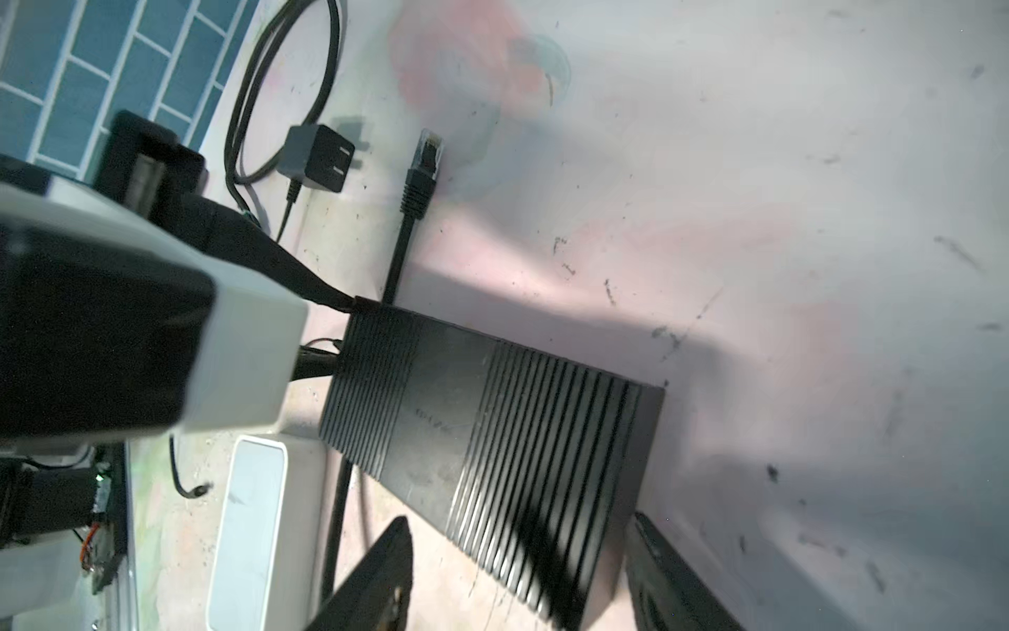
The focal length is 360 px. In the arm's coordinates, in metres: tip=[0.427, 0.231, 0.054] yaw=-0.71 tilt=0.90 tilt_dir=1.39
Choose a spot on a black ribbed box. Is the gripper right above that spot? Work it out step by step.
Black ribbed box: at (506, 437)
Going straight down, the gripper lands at: (526, 526)
Error right in the image ~ -0.006 m
Error up in the image ~ 0.022 m
Image right, in the arm's axes = (cos(yaw), sin(yaw)) = (cos(-0.71), sin(-0.71)) = (0.758, -0.652)
Image up, in the arm's axes = (-sin(yaw), cos(yaw)) = (0.652, 0.758)
Move = error right * image right + error up * image up = -0.006 * (0.758, -0.652) + 0.022 * (0.652, 0.758) = (0.010, 0.021) m
Target = tip + move = (0.427, 0.231) + (0.010, 0.021) = (0.437, 0.252) m
Length of the move = sqrt(0.010**2 + 0.021**2) = 0.023 m
Lined up (within 0.02 m)? 0.023 >= 0.02, so no
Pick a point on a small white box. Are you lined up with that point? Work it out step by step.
Small white box: at (264, 557)
Going straight down, the gripper lands at: (526, 526)
Error right in the image ~ -0.172 m
Error up in the image ~ -0.035 m
Image right, in the arm's axes = (cos(yaw), sin(yaw)) = (cos(-0.71), sin(-0.71)) = (0.758, -0.652)
Image up, in the arm's axes = (-sin(yaw), cos(yaw)) = (0.652, 0.758)
Move = error right * image right + error up * image up = -0.172 * (0.758, -0.652) + (-0.035) * (0.652, 0.758) = (-0.153, 0.086) m
Target = tip + move = (0.427, 0.231) + (-0.153, 0.086) = (0.274, 0.317) m
Length of the move = sqrt((-0.153)**2 + 0.086**2) = 0.176 m
Lined up (within 0.02 m)? 0.176 >= 0.02, so no
